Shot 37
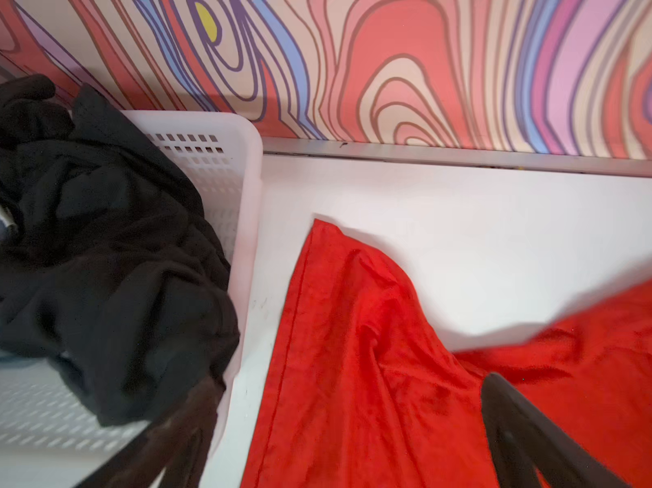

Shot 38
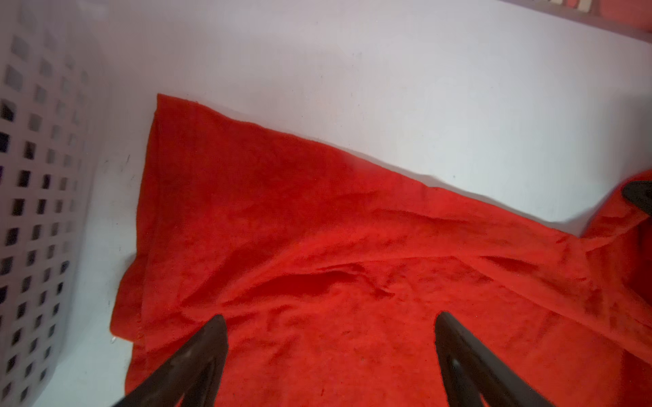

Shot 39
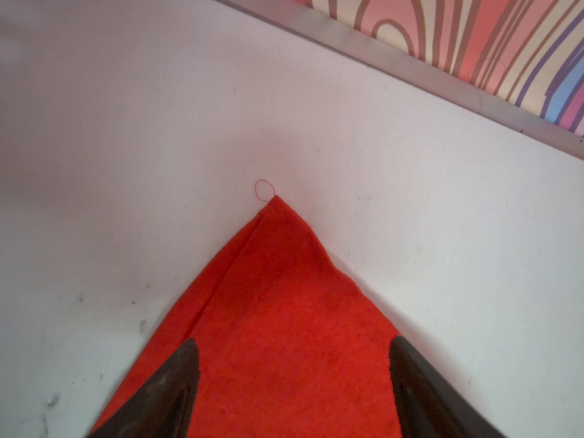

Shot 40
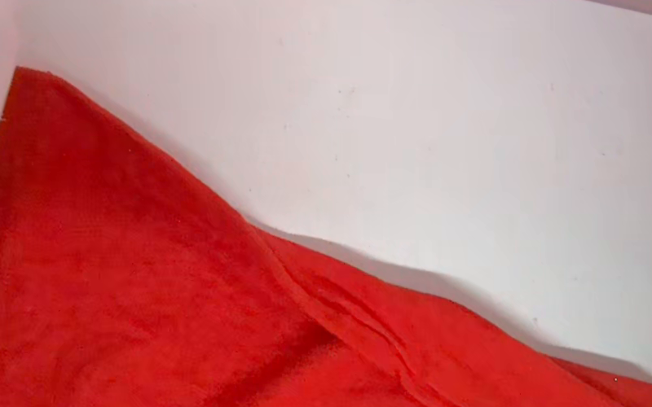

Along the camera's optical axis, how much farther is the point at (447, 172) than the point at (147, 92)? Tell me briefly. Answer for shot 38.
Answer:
Around 4.9 centimetres, I think.
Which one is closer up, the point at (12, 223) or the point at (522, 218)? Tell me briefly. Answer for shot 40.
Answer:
The point at (12, 223).
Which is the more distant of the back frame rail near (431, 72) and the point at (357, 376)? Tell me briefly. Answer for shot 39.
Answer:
The back frame rail near (431, 72).
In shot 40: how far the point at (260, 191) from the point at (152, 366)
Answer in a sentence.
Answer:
My estimate is 8.7 centimetres.
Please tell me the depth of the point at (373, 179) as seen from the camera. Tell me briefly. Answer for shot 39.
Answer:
Approximately 15.3 centimetres.
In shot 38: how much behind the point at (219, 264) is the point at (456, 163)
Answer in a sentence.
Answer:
My estimate is 4.8 centimetres.
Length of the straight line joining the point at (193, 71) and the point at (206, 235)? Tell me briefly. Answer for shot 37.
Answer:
Approximately 17.1 centimetres.
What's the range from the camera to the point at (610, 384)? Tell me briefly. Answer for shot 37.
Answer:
Approximately 25.1 centimetres.
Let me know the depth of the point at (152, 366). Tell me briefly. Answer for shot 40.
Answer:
21.0 centimetres from the camera.
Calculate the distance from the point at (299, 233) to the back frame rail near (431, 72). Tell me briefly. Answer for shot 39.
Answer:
16.1 centimetres
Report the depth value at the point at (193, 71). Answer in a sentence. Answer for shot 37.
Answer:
It's about 31.0 centimetres away.
